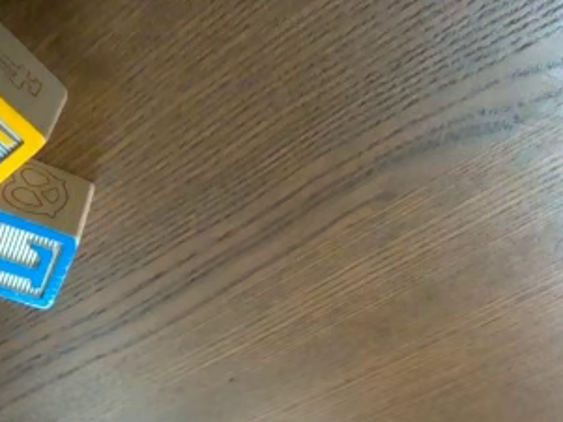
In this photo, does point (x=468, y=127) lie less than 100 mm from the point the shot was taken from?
No.
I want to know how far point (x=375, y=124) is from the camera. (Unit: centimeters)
18.8 cm.
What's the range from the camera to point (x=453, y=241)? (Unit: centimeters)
21.8 cm.
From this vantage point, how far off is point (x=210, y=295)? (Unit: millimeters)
221 mm.
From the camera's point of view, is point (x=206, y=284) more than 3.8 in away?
Yes.
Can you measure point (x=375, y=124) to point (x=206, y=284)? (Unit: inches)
3.2 in.
